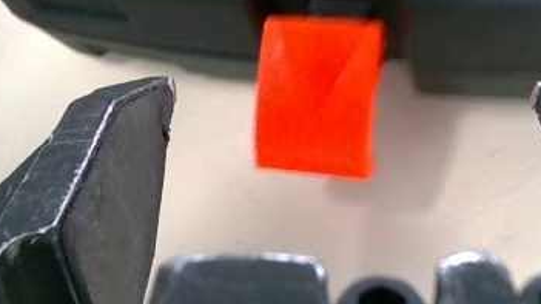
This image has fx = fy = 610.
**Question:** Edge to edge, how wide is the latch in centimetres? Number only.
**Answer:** 2.8

